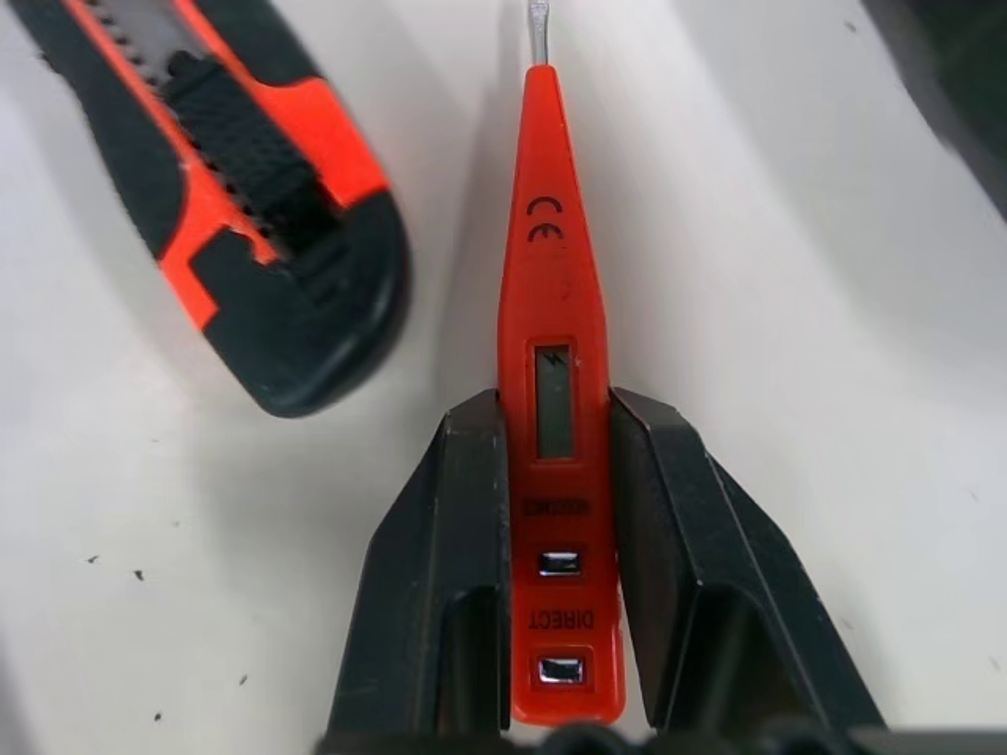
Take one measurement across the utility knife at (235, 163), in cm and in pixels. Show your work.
Actual span: about 3.9 cm
Opposite edges: (133, 223), (340, 103)
Span in the image = sqrt((340 - 133)^2 + (223 - 103)^2) = 239 px
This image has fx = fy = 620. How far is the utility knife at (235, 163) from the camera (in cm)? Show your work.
Distance = focal length * actual span / span in the image = 620 * 3.9 / 239 = 10.1 cm
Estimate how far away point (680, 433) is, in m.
0.079
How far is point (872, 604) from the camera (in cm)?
10.0
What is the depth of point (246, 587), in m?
0.099
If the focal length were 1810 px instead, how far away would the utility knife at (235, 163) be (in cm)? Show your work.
Distance = focal length * actual span / span in the image = 1810 * 3.9 / 239 = 29.5 cm
